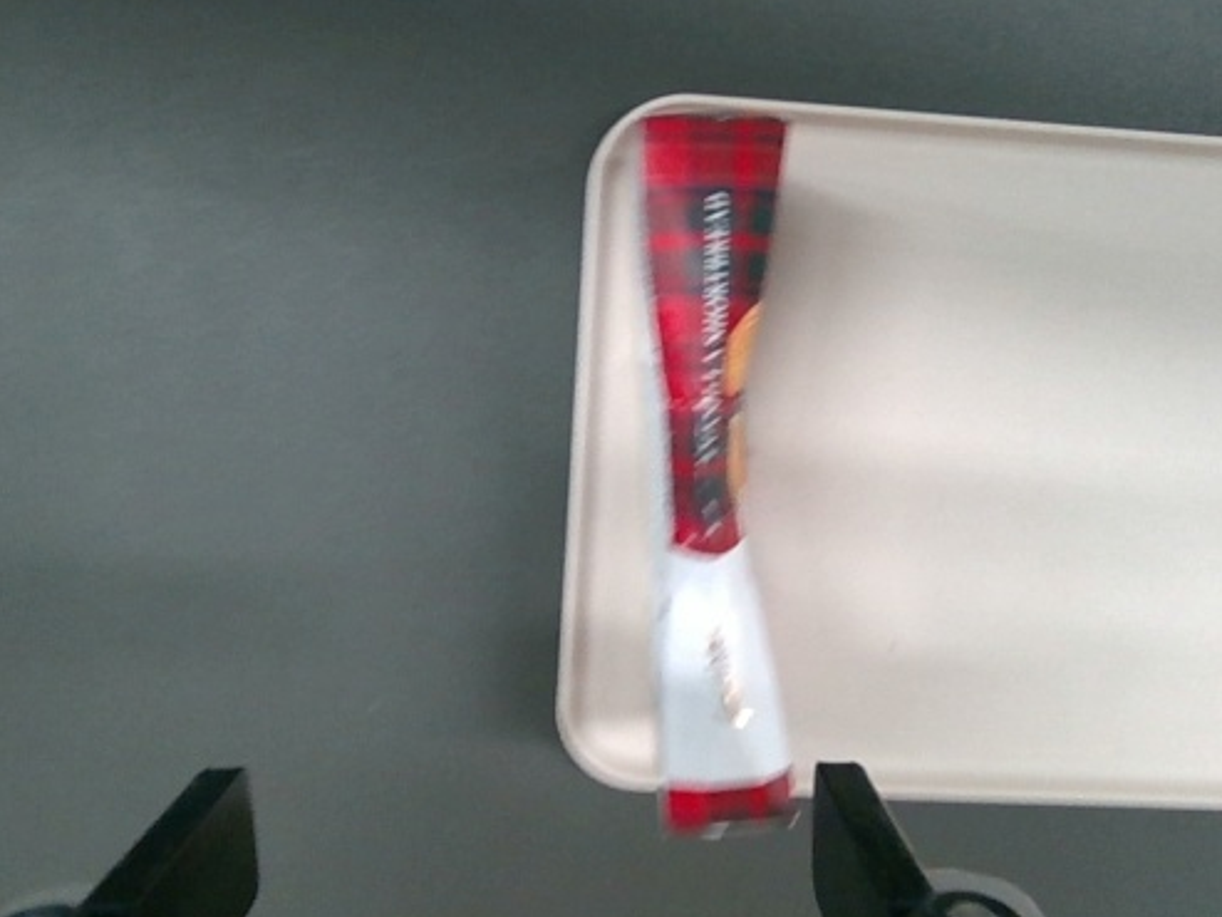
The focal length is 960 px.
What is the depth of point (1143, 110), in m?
0.360
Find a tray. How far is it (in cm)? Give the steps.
Position in the image: (1067, 496)
Edges: (968, 800), (991, 121)
Apparent size = sqrt((991 - 968)^2 + (800 - 121)^2) = 679 px
Real size ≈ 27.2 cm
Depth = focal length * real size / apparent size = 960 * 27.2 / 679 = 38.5 cm
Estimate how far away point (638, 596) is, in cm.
38.0
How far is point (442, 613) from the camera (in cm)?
38.0
